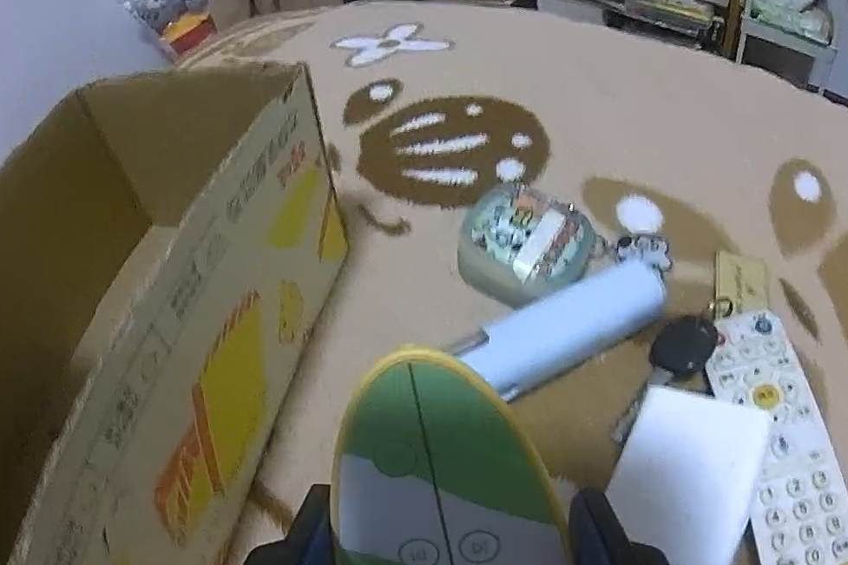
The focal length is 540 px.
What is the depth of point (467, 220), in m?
0.23
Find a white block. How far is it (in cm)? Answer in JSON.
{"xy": [688, 480], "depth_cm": 16.3}
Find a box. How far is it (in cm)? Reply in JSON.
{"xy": [180, 341], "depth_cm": 14.0}
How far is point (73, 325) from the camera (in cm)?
23.6
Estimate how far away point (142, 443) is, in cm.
12.9
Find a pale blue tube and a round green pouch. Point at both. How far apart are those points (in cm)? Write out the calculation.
Pale blue tube: at (571, 328), depth ~ 20.7 cm
Round green pouch: at (528, 241), depth ~ 22.6 cm
Offset across the image ~ 4.1 cm
Depth offset = 22.6 - 20.7 = 1.9 cm
Straight-line distance = sqrt(offset across the image**2 + depth offset**2) = sqrt(4.1**2 + 1.9**2) = 4.5 cm
